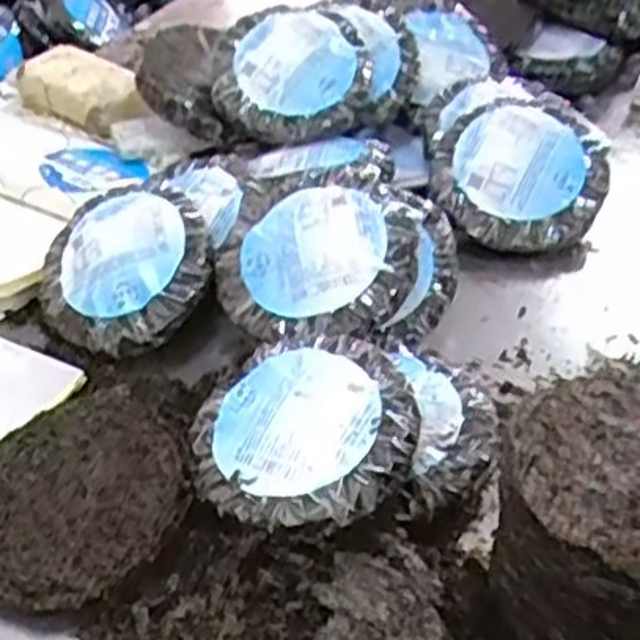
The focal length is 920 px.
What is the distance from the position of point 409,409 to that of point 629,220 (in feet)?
1.545

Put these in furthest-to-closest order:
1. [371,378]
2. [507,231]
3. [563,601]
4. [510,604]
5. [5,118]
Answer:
[5,118] > [507,231] > [371,378] > [510,604] > [563,601]

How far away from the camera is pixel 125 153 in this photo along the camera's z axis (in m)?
1.163

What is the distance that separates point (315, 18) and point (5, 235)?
1.545 ft

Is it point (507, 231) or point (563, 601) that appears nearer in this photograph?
point (563, 601)

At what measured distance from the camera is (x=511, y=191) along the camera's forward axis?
104.9 cm

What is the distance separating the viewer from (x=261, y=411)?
30.86 inches

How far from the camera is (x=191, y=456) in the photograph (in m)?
0.808

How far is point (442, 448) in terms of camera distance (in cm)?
79.3

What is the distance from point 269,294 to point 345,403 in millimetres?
169

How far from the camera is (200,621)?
0.683 m

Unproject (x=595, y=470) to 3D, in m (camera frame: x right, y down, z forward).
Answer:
(0.185, 0.102, 0.624)

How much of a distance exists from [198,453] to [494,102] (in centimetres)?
56.2

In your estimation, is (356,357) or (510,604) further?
(356,357)

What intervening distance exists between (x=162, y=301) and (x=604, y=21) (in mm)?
813

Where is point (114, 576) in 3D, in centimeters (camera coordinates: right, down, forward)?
(-16.5, 20.6, 71.7)

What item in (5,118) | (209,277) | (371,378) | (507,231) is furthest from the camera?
(5,118)

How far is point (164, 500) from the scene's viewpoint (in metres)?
0.757

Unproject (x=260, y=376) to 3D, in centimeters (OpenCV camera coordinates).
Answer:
(-5.3, 5.0, 81.3)

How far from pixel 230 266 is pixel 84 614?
0.373 metres

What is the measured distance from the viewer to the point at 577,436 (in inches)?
25.57

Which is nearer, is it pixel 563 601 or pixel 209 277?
pixel 563 601

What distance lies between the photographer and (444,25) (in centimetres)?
123.3
